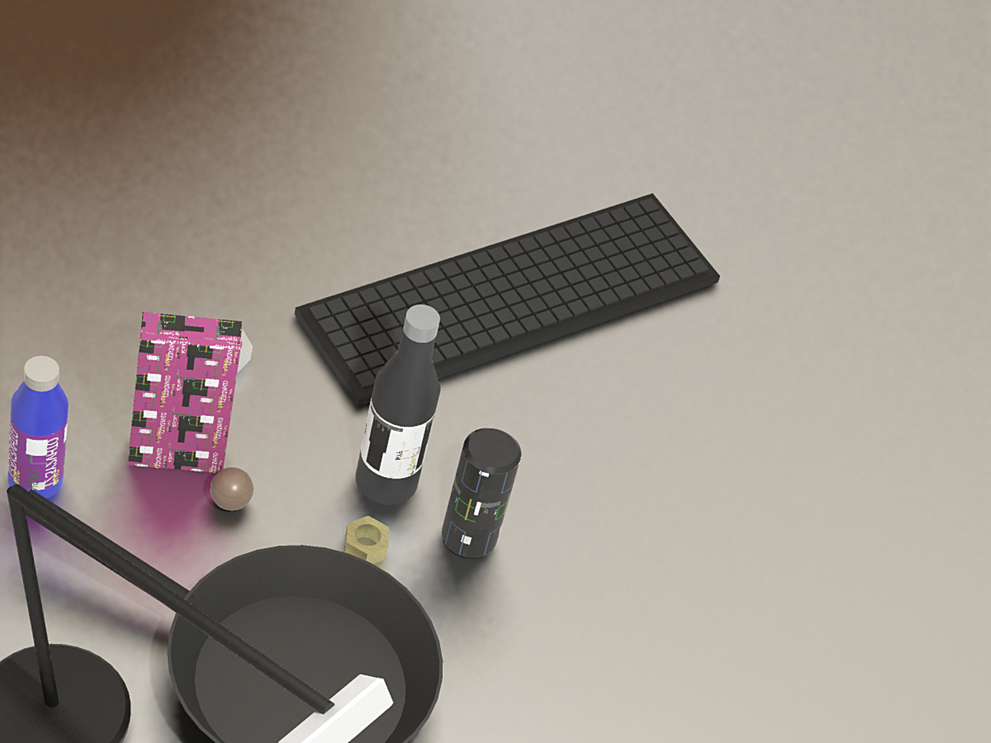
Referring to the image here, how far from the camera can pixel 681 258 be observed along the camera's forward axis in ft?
8.569

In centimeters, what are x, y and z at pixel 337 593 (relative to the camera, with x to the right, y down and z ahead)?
(-14.3, 20.0, 226.2)

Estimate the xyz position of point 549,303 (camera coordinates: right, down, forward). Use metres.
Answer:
(0.055, -0.069, 2.537)

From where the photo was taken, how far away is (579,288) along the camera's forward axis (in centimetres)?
255.8

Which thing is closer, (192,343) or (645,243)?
(192,343)

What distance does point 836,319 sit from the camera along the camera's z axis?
2617mm

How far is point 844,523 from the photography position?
243.5 centimetres

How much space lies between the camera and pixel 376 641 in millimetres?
2245

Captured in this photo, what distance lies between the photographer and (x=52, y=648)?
216.5cm

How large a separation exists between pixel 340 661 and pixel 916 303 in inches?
31.30

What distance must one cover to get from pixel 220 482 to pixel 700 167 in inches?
28.56

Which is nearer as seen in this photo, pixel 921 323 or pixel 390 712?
pixel 390 712

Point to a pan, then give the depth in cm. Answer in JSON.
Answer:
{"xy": [301, 630], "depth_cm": 223.9}

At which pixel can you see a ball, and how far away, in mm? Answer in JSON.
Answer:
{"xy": [232, 489], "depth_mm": 2290}

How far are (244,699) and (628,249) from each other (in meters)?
0.693

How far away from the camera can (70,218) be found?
8.281ft

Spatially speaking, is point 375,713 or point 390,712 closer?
point 375,713

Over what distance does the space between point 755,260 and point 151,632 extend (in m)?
0.806

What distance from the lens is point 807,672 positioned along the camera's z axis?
7.579 feet
